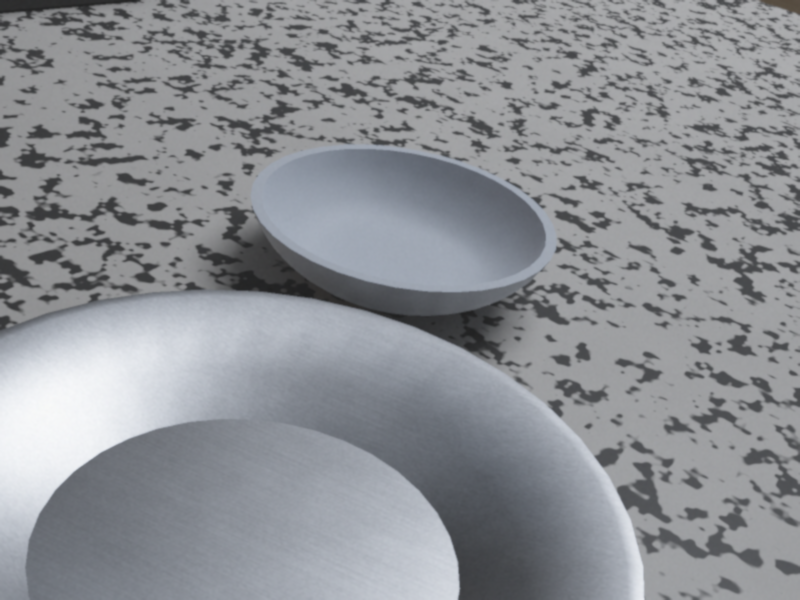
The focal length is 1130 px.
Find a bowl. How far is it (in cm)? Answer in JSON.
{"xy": [401, 228], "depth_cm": 34.2}
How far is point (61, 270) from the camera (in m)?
0.299
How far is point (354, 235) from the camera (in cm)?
33.4
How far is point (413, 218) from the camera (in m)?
0.347
